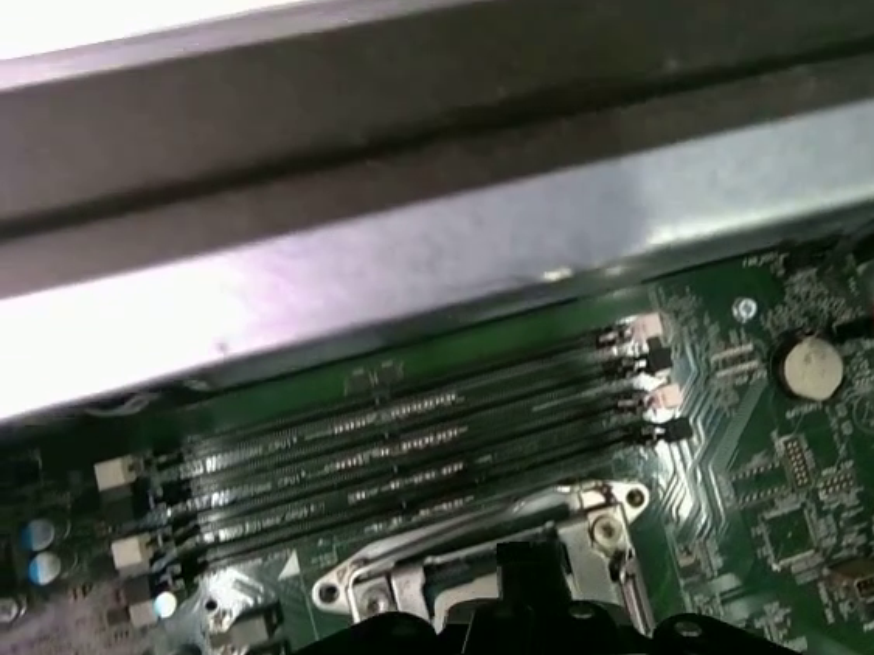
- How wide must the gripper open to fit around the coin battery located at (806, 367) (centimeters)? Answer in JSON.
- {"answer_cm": 2.2}
